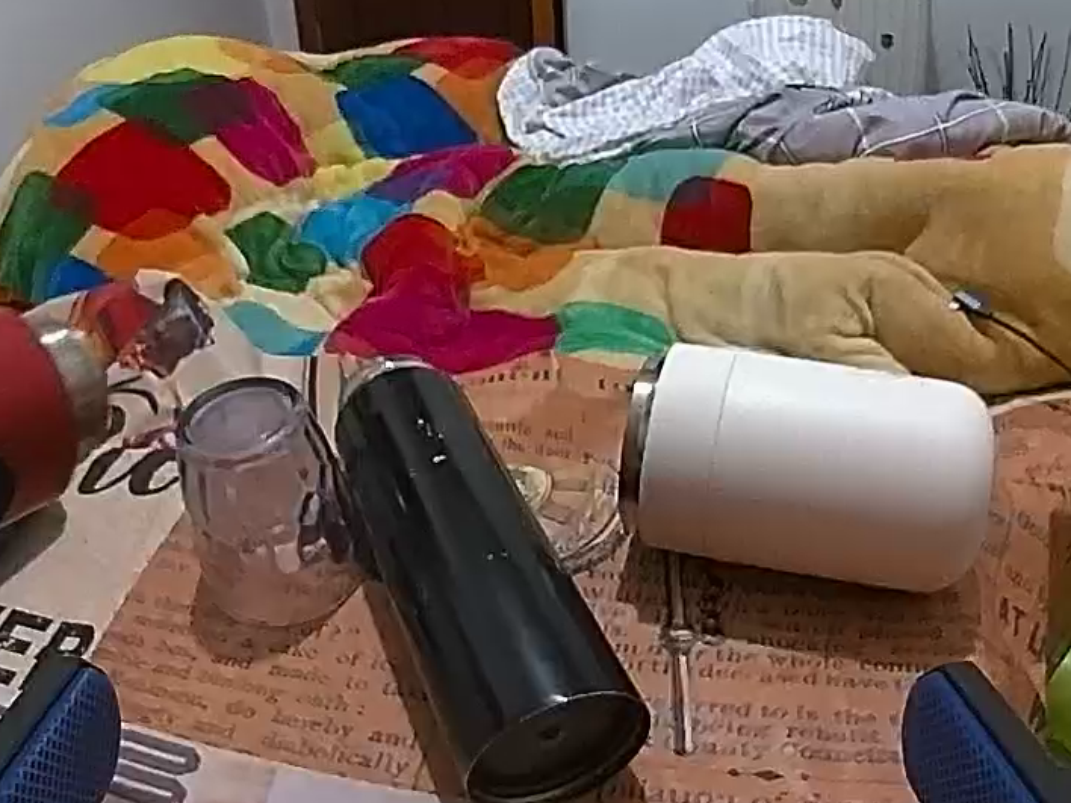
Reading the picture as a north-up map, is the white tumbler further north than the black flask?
yes

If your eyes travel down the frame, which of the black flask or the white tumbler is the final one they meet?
the black flask

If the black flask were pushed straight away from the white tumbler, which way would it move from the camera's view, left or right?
left

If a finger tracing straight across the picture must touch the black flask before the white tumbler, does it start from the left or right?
left

